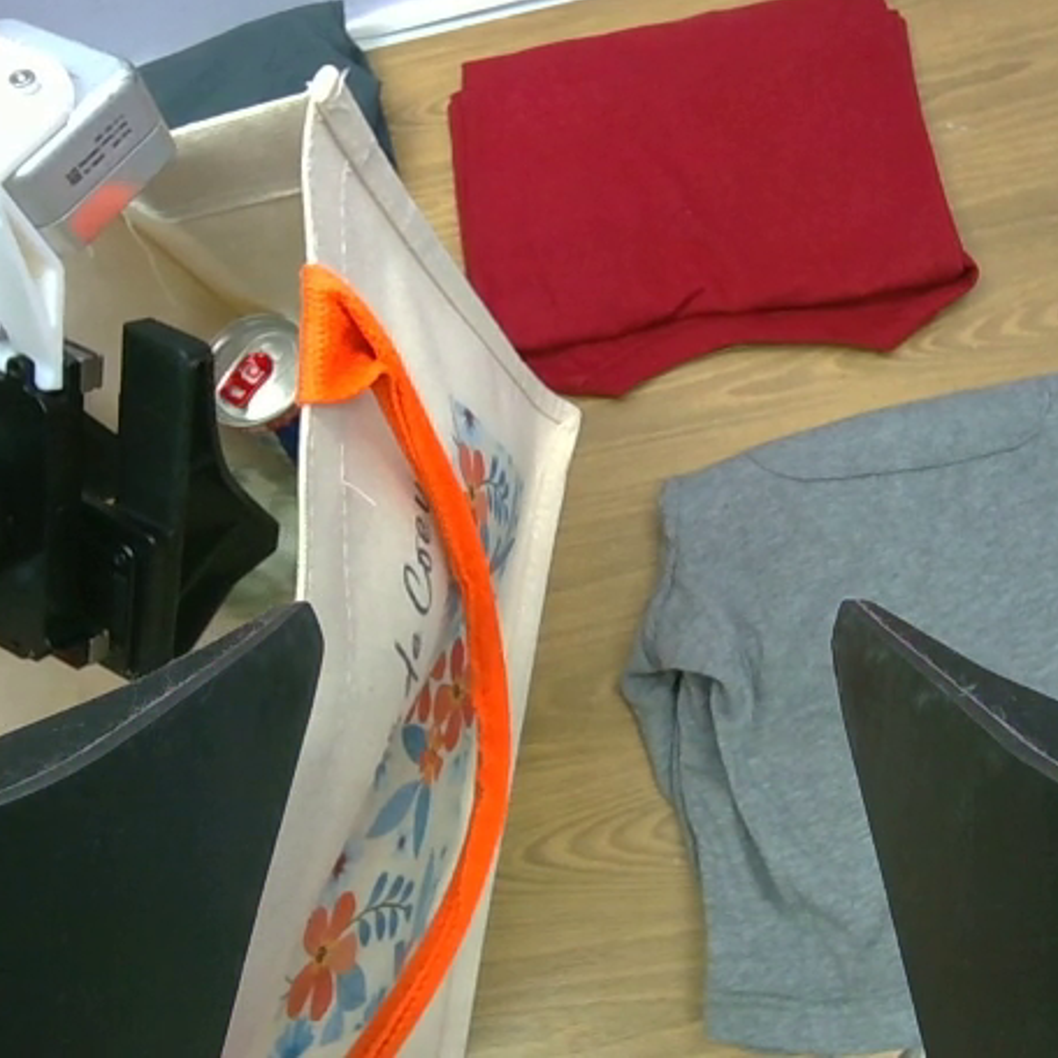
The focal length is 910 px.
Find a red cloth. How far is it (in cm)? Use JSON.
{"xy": [680, 189], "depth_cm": 51.5}
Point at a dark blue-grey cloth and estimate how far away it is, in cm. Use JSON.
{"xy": [1015, 518], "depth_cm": 41.2}
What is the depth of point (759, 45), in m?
0.541
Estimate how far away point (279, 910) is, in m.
0.204
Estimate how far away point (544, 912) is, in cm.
41.6
